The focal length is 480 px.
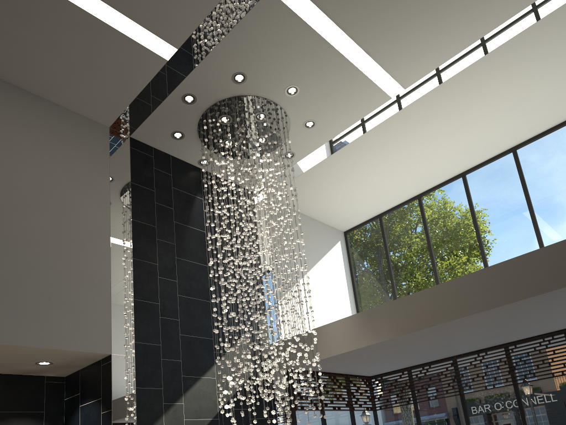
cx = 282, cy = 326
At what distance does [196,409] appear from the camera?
6177 mm

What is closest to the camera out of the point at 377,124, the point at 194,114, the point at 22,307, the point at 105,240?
the point at 22,307

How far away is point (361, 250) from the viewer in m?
9.76

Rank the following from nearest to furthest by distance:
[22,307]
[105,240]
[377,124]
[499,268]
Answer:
[22,307] < [499,268] < [105,240] < [377,124]

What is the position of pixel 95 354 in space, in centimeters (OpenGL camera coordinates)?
(-216, -32, -549)

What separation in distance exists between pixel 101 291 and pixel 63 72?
2534 millimetres

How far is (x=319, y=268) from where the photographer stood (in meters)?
9.08

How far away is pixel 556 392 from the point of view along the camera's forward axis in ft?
22.9

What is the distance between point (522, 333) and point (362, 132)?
12.4 ft

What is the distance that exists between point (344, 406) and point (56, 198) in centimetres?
542

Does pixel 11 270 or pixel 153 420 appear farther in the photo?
pixel 153 420

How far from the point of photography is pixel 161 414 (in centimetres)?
578

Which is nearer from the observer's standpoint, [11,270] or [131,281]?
[11,270]

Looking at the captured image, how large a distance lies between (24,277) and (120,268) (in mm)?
1153

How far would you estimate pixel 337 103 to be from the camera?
21.2 ft

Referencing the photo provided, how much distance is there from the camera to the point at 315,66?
5795mm

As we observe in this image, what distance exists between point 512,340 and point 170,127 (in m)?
5.89

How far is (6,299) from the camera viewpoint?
16.0ft

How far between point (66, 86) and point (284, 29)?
266 centimetres

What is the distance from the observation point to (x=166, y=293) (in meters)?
6.34

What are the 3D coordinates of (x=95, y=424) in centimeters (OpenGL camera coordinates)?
(-219, -114, -558)

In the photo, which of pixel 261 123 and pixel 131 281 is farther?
pixel 261 123

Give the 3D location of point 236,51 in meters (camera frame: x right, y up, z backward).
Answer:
(-0.54, 3.16, -5.47)
